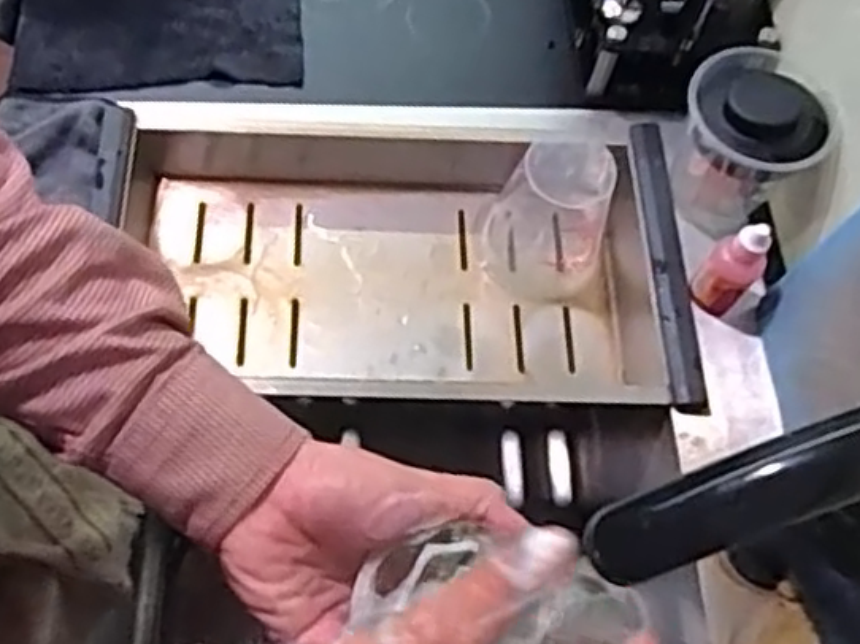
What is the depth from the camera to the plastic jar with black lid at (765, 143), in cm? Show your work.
Edge pixels: (730, 49), (730, 233)
Real span across the view ~ 11.7 cm
Span in the image = 233 - 49 = 184 px
Focal length ~ 980 px
Depth = focal length * real span / span in the image = 980 * 11.7 / 184 = 62.3 cm
